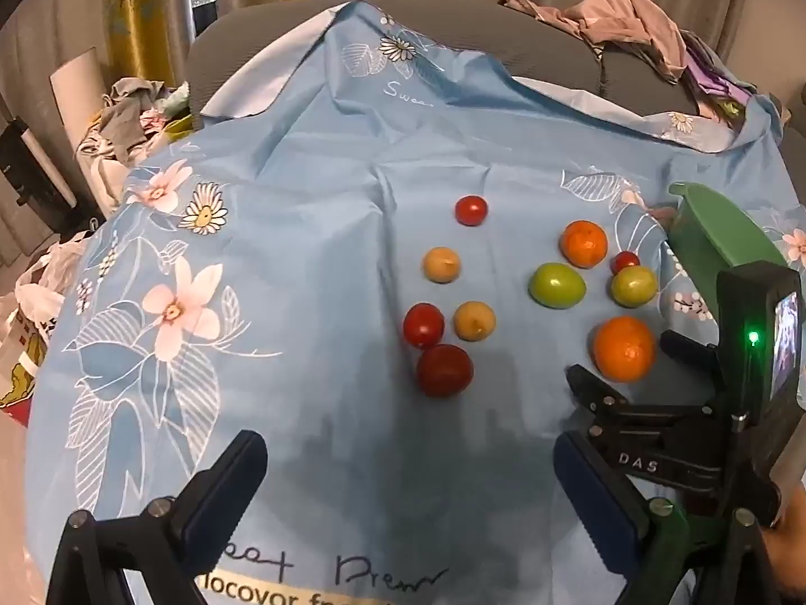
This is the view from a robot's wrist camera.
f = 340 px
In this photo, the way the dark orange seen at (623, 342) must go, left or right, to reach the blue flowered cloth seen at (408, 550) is left.
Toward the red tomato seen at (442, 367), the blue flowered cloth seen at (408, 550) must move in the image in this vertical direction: up.
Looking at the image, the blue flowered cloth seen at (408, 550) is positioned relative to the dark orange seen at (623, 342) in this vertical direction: down.
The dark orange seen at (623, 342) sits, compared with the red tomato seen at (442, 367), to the right in the photo.
